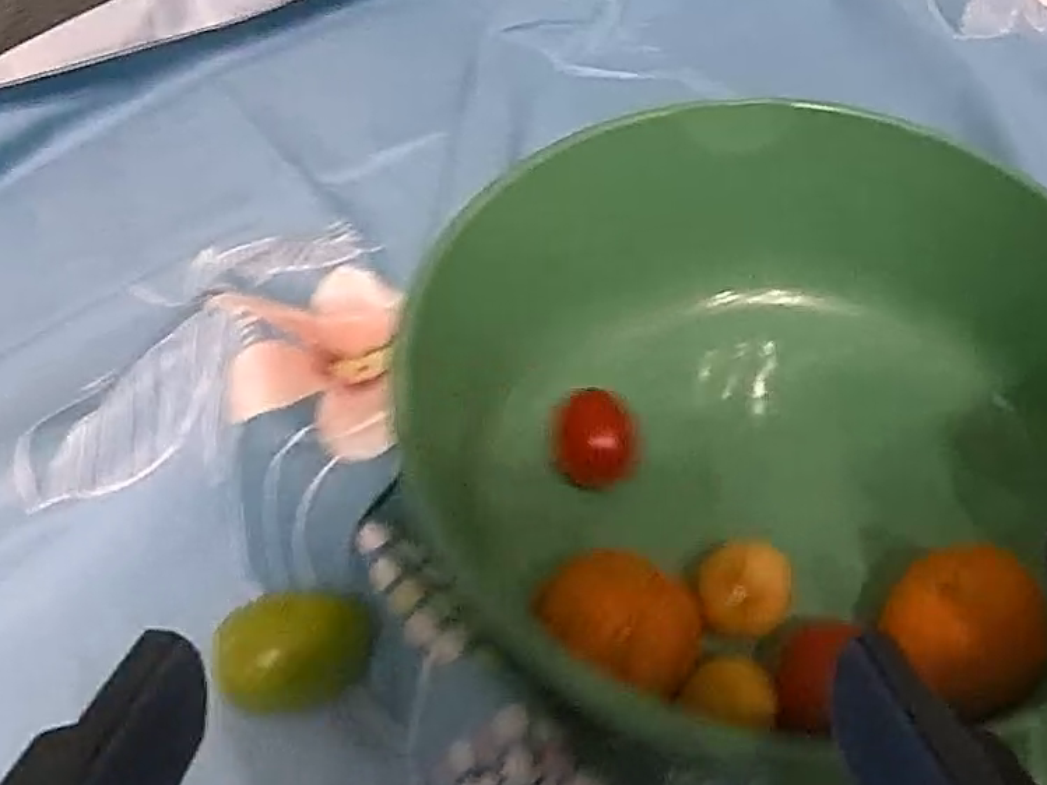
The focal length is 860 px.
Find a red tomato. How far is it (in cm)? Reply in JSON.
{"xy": [591, 433], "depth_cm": 24.2}
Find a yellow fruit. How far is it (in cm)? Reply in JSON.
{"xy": [747, 578], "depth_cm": 21.4}
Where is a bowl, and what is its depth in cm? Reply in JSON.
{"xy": [863, 345], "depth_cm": 27.6}
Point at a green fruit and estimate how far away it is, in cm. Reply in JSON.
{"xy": [288, 654], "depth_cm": 20.6}
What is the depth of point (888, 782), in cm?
8.8
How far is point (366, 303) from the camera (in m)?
0.31
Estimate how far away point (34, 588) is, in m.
0.24
